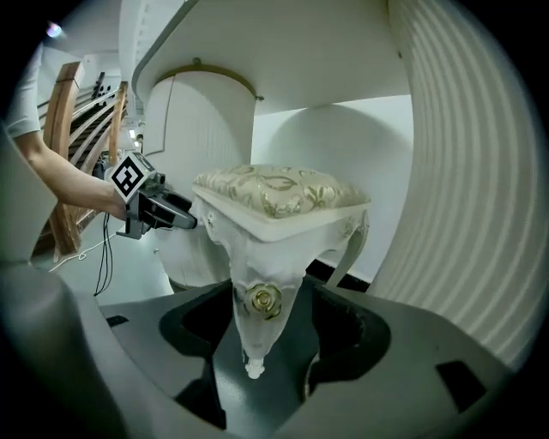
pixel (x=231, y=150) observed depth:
336 mm
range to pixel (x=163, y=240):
335 mm
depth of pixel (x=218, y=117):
274 mm
